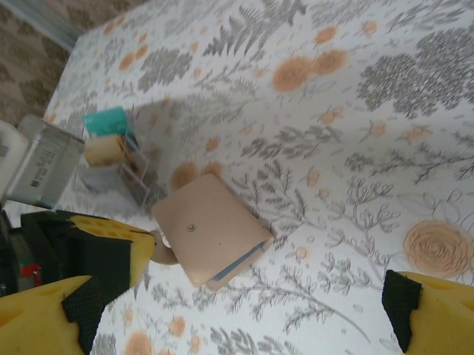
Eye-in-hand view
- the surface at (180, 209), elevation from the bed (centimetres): 3
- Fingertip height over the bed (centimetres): 16
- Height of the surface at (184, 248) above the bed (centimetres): 4
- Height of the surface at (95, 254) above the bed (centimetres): 13
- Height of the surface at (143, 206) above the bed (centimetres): 0
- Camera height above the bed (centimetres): 24
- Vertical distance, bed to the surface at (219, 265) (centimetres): 3
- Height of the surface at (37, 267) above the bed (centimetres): 17
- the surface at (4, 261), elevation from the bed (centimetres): 18
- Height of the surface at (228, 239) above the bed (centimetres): 3
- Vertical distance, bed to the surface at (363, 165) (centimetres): 0
